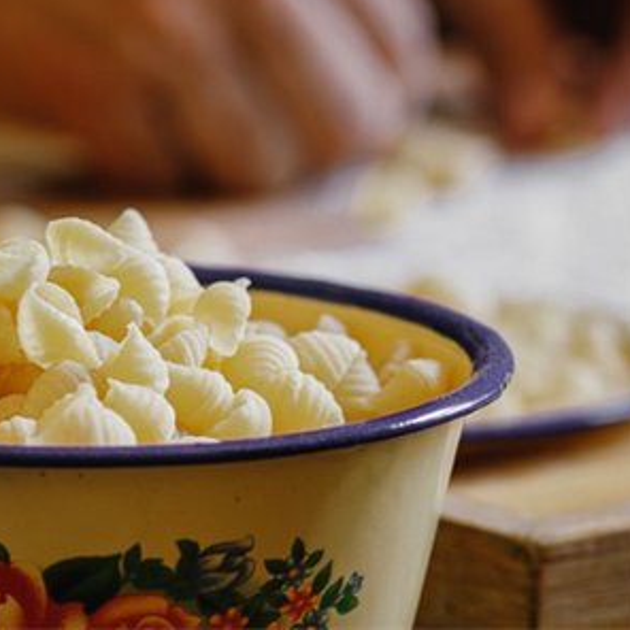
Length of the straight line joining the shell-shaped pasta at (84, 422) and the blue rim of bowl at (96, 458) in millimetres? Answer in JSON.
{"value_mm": 15}
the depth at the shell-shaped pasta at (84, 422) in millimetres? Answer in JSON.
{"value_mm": 435}
